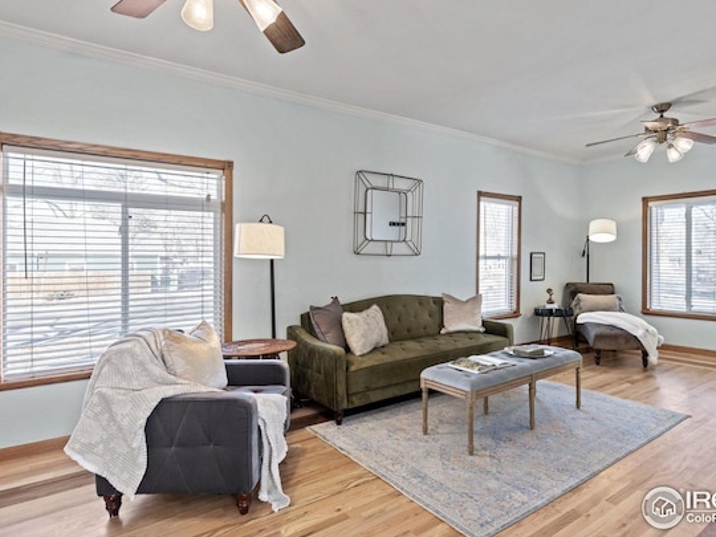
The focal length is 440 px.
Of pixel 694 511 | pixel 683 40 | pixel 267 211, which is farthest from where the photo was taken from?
pixel 267 211

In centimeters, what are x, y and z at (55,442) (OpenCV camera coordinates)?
(-206, 118, 311)

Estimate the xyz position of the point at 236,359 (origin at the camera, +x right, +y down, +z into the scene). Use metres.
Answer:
(-0.87, 0.66, 3.22)

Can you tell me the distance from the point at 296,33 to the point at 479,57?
1650 millimetres

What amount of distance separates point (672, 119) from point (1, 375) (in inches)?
229

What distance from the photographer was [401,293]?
4.77 meters

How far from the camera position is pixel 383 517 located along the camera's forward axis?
2.13 meters

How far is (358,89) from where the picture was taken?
12.8ft

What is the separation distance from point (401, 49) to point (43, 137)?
8.20 feet

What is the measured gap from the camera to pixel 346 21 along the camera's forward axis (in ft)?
9.12

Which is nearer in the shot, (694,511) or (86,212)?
(694,511)

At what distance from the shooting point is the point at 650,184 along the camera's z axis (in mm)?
5803

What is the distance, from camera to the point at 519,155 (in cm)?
585

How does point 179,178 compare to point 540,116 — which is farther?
point 540,116

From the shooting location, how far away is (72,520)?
2207mm

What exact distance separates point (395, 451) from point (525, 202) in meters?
4.24

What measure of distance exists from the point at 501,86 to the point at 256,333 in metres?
3.02

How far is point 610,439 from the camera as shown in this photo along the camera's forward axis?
116 inches

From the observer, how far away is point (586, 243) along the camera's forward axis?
6.61 metres

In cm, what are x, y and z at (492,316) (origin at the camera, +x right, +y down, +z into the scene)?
(172, 61, 550)

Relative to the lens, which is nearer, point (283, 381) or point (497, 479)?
point (497, 479)

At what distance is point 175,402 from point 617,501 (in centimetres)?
228

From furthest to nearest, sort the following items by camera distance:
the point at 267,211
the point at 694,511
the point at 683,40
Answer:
the point at 267,211 → the point at 683,40 → the point at 694,511
